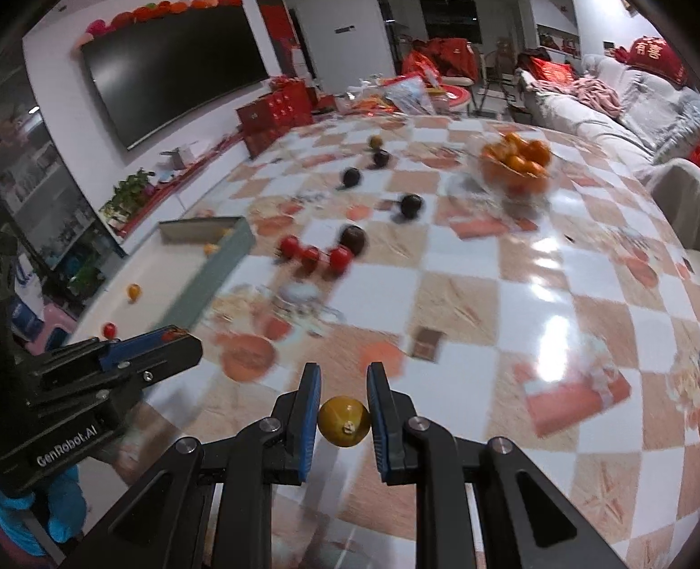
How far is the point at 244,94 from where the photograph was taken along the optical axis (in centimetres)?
219.6

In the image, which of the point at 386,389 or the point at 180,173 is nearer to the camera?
the point at 386,389

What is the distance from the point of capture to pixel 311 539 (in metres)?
0.100

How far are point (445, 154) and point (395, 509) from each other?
42.1 centimetres

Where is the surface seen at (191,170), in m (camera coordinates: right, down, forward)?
(-1.136, -0.845, 1.652)

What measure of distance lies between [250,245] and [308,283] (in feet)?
0.339

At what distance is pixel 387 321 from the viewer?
0.640 feet

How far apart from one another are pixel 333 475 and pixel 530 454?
114mm

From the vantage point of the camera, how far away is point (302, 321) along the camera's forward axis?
21.2 centimetres

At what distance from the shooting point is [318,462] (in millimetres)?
135

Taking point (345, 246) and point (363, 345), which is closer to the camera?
point (363, 345)

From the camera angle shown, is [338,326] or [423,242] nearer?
[338,326]

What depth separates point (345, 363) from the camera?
179 mm

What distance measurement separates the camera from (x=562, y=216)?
233 millimetres

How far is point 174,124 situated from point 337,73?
121.56 inches

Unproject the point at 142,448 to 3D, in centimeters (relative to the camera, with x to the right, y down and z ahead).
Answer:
(-16.7, 12.9, 14.7)

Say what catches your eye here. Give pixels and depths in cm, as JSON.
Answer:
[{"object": "small yellow fruit", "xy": [344, 421], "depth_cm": 9.6}]

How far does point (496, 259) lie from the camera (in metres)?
0.211
